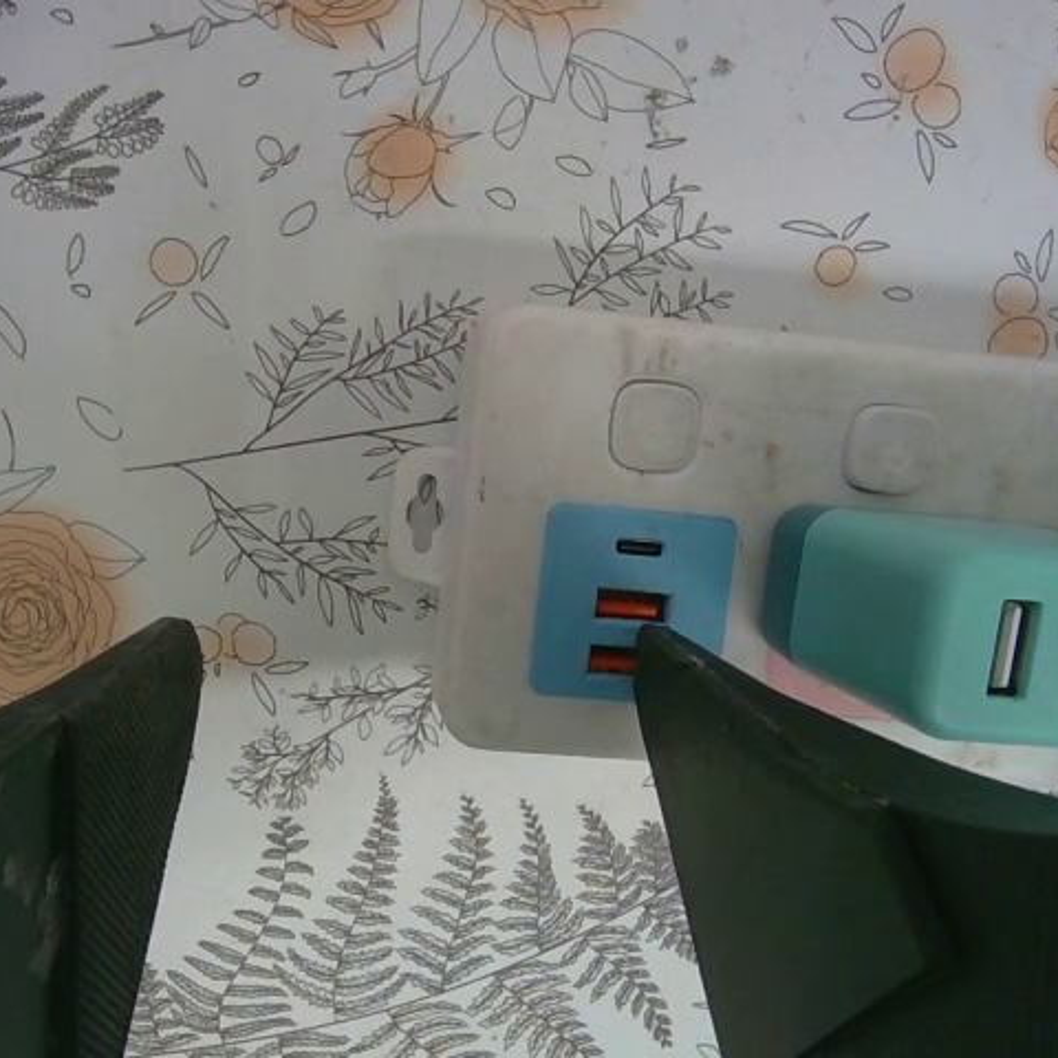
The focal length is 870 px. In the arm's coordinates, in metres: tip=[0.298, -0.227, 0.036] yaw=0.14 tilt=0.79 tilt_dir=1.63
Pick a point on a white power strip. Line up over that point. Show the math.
White power strip: pixel (768, 375)
Spot straight below the gripper: (403, 610)
Error right in the image ≈ 0.059 m
Error up in the image ≈ 0.045 m
Image right, in the arm's axes = (cos(yaw), sin(yaw)) = (cos(0.14), sin(0.14)) = (0.990, 0.140)
Image up, in the arm's axes = (-sin(yaw), cos(yaw)) = (-0.140, 0.990)
Move = error right × image right + error up × image up = 0.059 × (0.990, 0.140) + 0.045 × (-0.140, 0.990) = (0.052, 0.053) m
Goal = tip + move = (0.298, -0.227) + (0.052, 0.053) = (0.350, -0.174) m
Distance to move = √(0.052² + 0.053²) = 0.074 m
Lined up before the move (within 0.02 m)? 0.074 ≥ 0.02, so no
